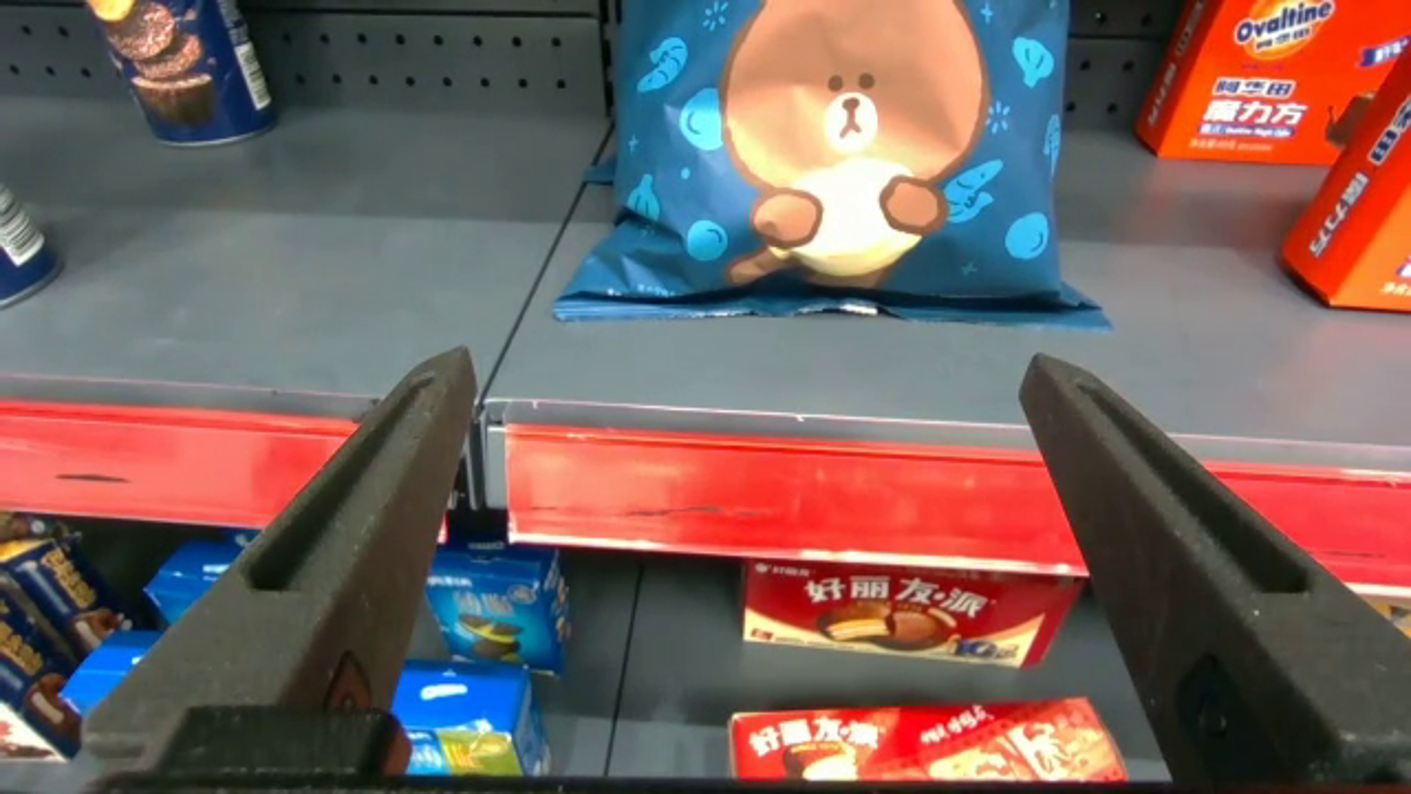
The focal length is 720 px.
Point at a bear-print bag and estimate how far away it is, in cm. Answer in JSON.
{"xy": [841, 124], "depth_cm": 23.6}
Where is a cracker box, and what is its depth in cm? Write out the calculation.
Location: (966, 616)
Edge pixels: (745, 600), (1062, 623)
Size in the image = √((1062 − 745)² + (623 − 600)²) = 318 px
Real size ≈ 24.7 cm
Distance from the camera = focal length × real size / size in the image = 720 × 24.7 / 318 = 55.9 cm
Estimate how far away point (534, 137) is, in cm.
43.6
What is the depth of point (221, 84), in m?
0.420
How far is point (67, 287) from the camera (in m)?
0.308
